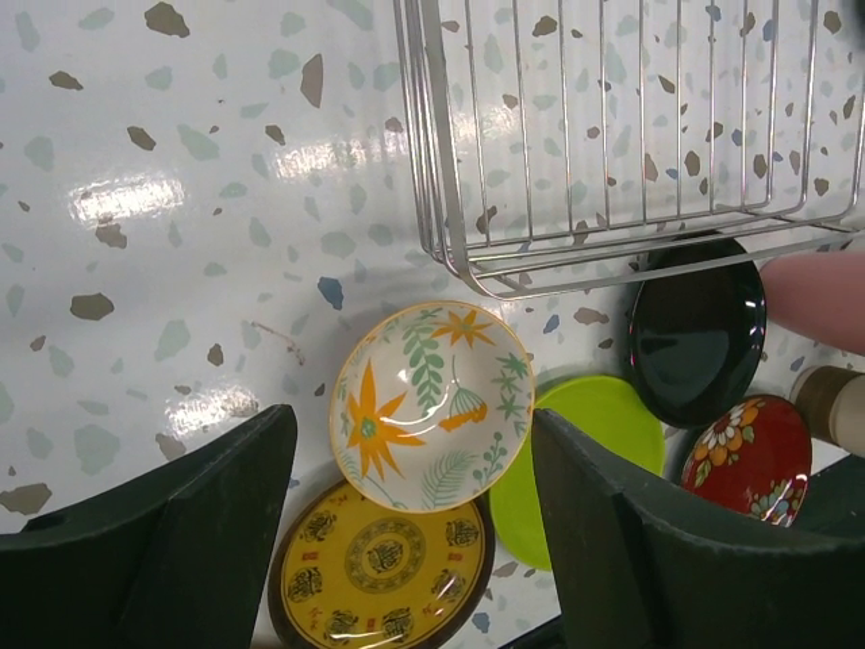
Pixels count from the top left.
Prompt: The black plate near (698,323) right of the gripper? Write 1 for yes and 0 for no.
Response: 1

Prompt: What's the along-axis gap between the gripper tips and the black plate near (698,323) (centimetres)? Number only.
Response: 19.8

